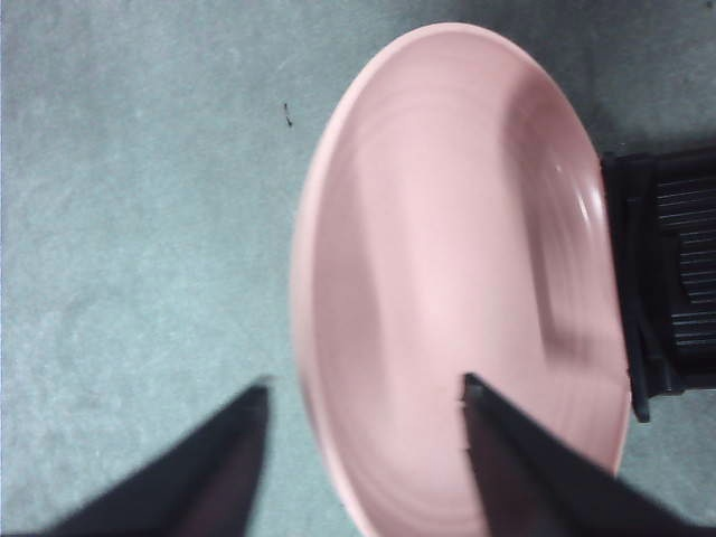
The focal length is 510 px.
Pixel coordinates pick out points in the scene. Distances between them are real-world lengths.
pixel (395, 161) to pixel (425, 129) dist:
0.02 m
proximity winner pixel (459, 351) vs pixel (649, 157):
pixel (459, 351)
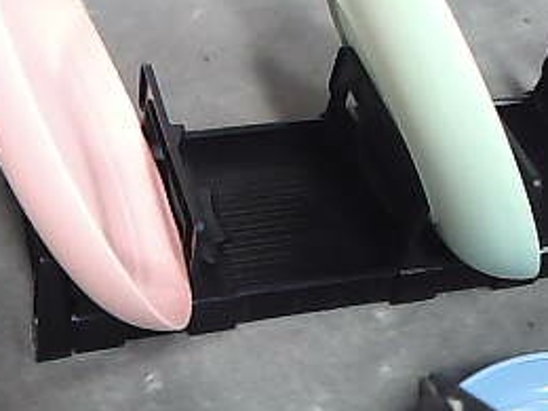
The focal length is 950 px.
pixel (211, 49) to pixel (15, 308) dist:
0.22 m
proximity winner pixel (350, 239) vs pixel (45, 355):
pixel (45, 355)
